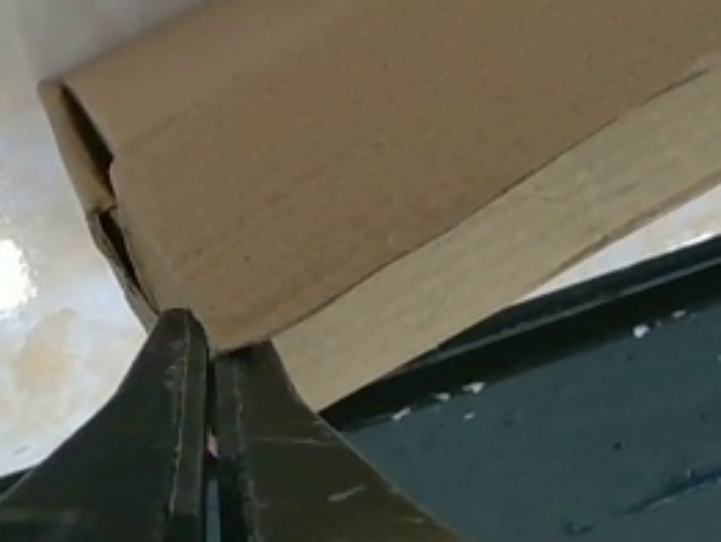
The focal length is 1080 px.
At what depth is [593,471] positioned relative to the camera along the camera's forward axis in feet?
1.128

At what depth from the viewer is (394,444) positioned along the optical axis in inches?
12.29

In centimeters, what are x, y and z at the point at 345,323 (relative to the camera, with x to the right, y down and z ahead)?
(-0.3, 0.9, 18.2)

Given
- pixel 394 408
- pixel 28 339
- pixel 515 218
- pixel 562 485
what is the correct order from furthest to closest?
1. pixel 562 485
2. pixel 394 408
3. pixel 28 339
4. pixel 515 218

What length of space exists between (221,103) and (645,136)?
7.9 centimetres

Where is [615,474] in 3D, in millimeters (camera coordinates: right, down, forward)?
(77, 62, 348)

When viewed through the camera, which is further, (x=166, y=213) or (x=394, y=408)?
(x=394, y=408)

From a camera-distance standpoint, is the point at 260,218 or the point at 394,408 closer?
the point at 260,218

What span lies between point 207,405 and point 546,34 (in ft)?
0.244

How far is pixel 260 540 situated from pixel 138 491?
0.049 ft

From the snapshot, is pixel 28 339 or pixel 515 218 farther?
pixel 28 339

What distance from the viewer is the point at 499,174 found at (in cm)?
13.6

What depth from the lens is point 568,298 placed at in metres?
0.321

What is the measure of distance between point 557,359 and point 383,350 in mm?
147

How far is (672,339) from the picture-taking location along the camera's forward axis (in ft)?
1.108

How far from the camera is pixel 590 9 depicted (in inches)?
5.98

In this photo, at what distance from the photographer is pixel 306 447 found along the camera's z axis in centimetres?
9.6

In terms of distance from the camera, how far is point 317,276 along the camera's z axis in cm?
13.1

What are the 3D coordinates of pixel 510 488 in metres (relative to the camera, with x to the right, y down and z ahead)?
(0.043, 0.064, 0.334)

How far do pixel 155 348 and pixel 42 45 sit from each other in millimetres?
130

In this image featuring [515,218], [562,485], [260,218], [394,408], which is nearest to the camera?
[260,218]

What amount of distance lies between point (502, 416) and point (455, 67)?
190mm

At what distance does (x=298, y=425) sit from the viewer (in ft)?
0.333
